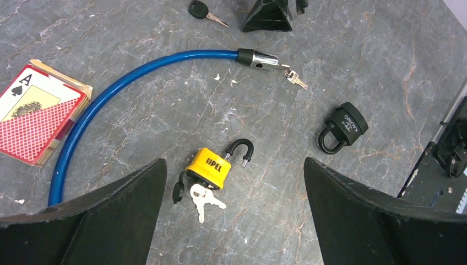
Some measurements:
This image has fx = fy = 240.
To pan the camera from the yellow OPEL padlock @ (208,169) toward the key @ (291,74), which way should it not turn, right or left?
Left.
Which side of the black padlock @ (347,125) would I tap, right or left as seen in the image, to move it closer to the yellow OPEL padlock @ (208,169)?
Right.
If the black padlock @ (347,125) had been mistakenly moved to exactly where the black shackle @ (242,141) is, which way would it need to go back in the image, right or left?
Right.
